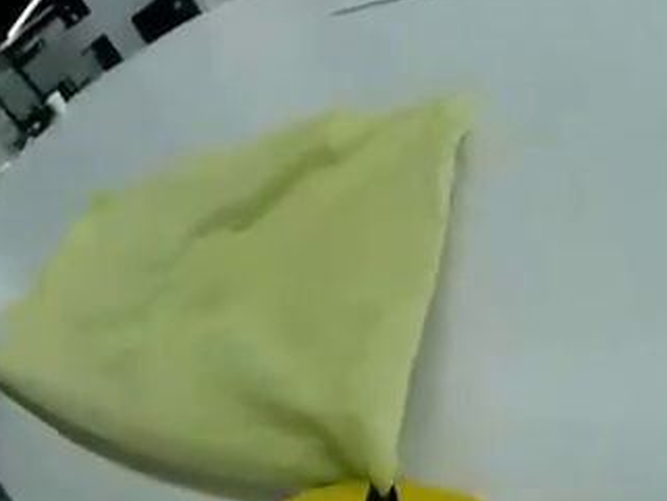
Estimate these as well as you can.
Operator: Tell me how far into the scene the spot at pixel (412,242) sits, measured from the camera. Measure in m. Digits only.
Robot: 0.169
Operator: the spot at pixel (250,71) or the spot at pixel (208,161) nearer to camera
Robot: spot at pixel (208,161)
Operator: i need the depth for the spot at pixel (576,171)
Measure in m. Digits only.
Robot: 0.168
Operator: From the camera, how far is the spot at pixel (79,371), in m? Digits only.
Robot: 0.212
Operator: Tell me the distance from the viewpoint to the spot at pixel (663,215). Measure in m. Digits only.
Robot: 0.134
